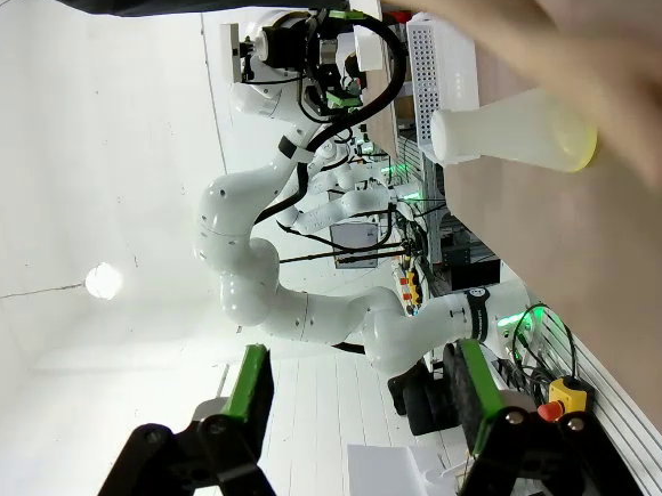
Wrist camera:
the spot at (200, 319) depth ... 4629 millimeters
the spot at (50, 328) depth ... 4247 millimeters
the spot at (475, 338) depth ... 884 millimeters
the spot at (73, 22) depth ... 3684 millimeters
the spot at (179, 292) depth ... 5002 millimeters
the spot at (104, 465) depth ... 2455 millimeters
